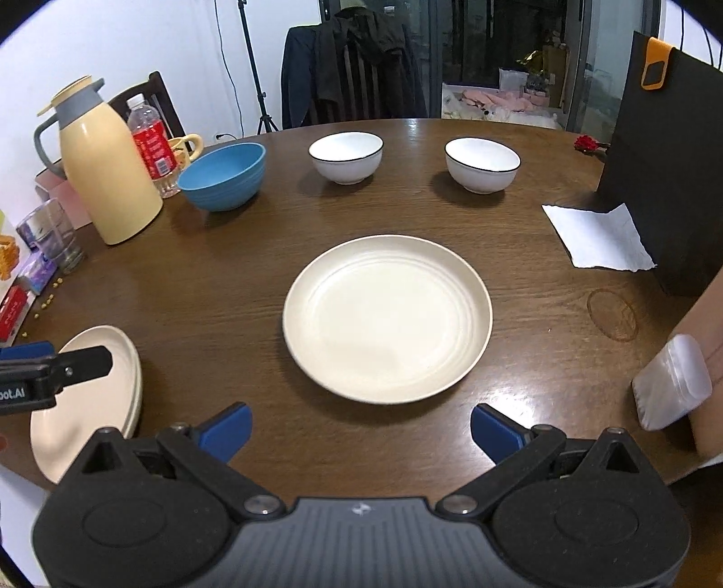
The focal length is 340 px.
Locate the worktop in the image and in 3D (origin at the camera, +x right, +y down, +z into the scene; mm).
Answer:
(217,289), at (-179, -46, 387)

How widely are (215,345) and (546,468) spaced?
1.104 feet

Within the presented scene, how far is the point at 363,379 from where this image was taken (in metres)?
0.30

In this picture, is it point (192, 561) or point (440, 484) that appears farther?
point (440, 484)

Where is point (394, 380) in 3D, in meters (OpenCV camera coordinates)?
(0.028, 0.048, 0.295)

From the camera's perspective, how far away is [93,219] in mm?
440

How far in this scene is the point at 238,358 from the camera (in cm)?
32.7

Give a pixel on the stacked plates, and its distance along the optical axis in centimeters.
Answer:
(85, 406), 29.1 centimeters

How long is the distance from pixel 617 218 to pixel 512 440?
527 mm

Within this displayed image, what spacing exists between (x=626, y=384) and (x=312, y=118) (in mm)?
1373

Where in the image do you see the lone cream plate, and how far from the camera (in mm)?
(388, 317), 336 mm

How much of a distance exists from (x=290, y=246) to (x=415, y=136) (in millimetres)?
398

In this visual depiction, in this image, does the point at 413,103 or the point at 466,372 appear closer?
the point at 466,372

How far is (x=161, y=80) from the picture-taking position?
834mm

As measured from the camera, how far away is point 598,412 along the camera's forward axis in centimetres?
25.9

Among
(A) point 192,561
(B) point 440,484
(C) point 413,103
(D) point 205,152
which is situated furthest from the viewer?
(C) point 413,103

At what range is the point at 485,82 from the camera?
285.7 cm

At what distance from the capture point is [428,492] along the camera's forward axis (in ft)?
0.79

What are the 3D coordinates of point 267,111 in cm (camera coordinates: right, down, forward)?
(-52.0, -118.1, 152.4)

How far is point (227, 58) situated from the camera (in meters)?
1.18
